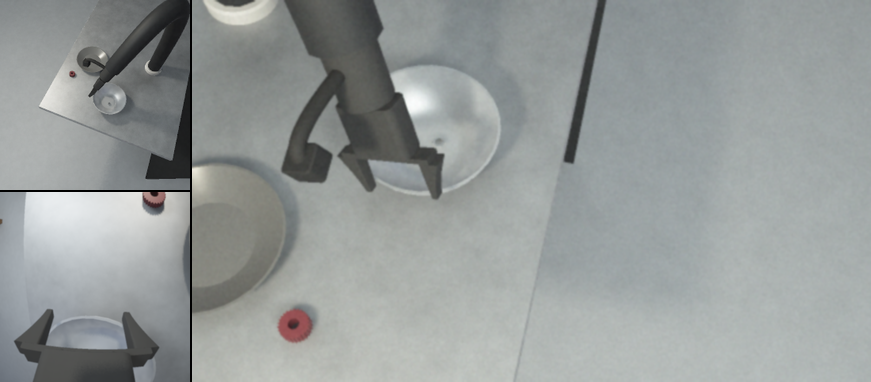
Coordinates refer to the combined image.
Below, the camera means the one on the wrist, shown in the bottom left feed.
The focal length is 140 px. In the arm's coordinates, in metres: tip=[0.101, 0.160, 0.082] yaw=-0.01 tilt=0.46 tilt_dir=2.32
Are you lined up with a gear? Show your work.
Gear: pixel (154, 200)
Going straight down, the gripper lands at: (102, 300)
Error right in the image ≈ 0.067 m
Error up in the image ≈ 0.136 m
Image right, in the arm's axes = (cos(yaw), sin(yaw)) = (cos(-0.01), sin(-0.01)) = (1.000, -0.010)
Image up, in the arm's axes = (-sin(yaw), cos(yaw)) = (0.010, 1.000)
Move = error right · image right + error up · image up = 0.067 · (1.000, -0.010) + 0.136 · (0.010, 1.000) = (0.068, 0.135) m
New position = tip + move = (0.101, 0.160) + (0.068, 0.135) = (0.169, 0.295) m
Distance to move = √(0.068² + 0.135²) = 0.151 m
Lined up (within 0.02 m)? 0.151 ≥ 0.02, so no
